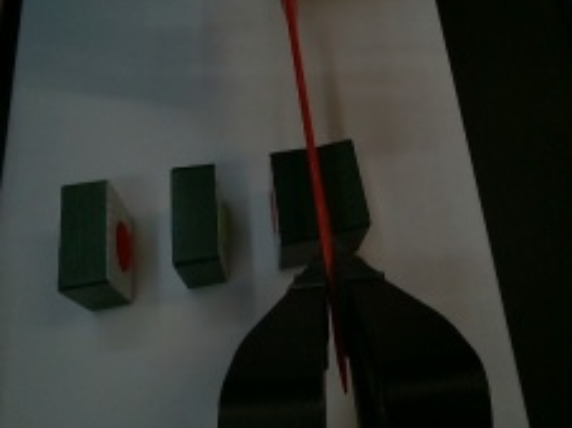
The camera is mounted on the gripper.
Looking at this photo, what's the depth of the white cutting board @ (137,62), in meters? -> 0.231 m, roughly.
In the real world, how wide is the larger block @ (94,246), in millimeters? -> 32 mm, roughly.
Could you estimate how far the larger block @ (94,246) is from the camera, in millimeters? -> Roughly 161 mm.
